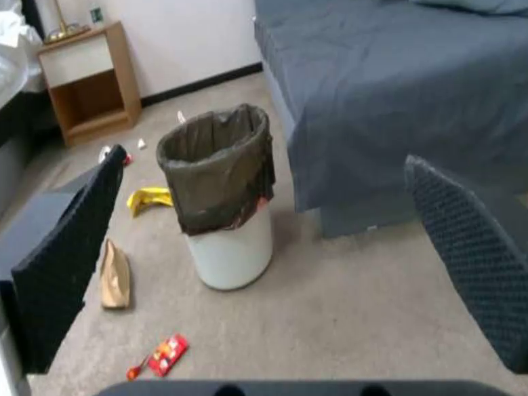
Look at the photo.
Width-wise, the trash can comes in at 208 millimeters.
